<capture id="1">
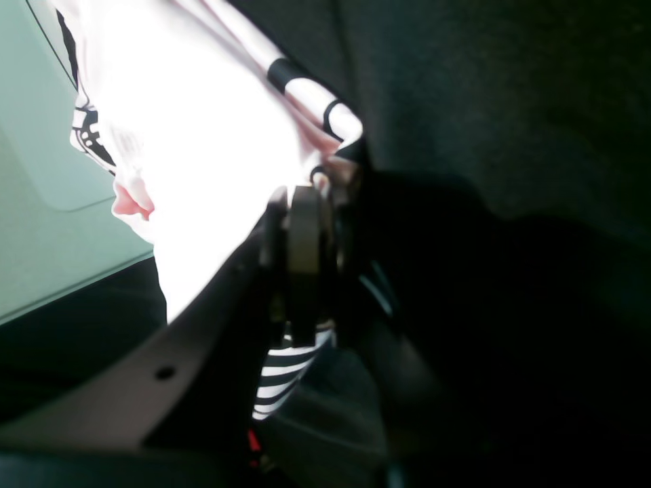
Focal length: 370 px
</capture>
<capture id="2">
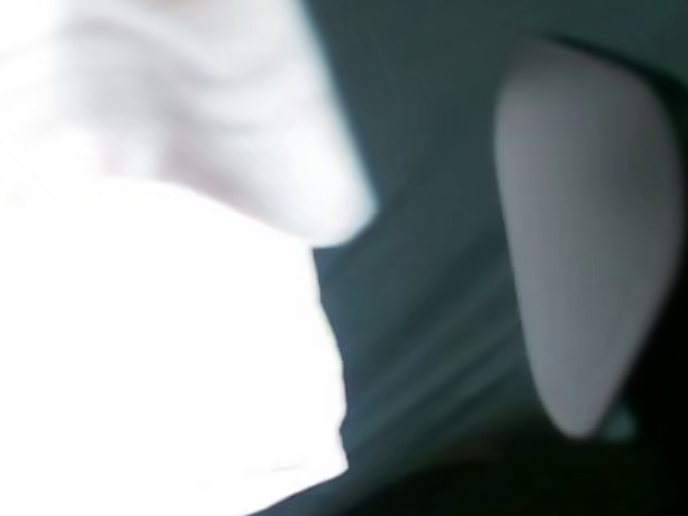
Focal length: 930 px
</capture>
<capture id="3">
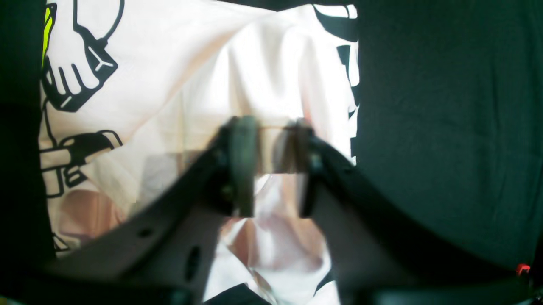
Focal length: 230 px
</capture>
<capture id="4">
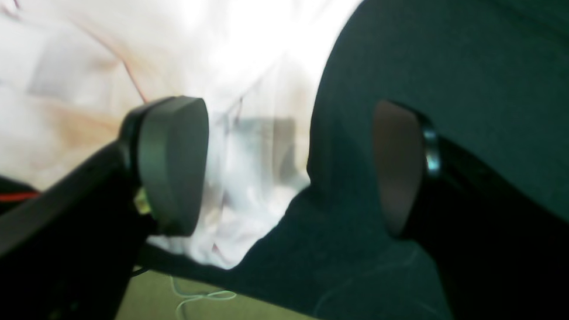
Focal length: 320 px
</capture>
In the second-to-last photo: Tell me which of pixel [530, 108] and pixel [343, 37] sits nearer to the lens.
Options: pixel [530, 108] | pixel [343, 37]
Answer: pixel [343, 37]
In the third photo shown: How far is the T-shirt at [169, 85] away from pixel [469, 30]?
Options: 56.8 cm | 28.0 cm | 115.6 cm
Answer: 28.0 cm
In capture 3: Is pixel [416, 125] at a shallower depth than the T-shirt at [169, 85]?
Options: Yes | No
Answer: No
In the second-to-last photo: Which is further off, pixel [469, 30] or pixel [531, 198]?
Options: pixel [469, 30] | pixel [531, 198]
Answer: pixel [531, 198]
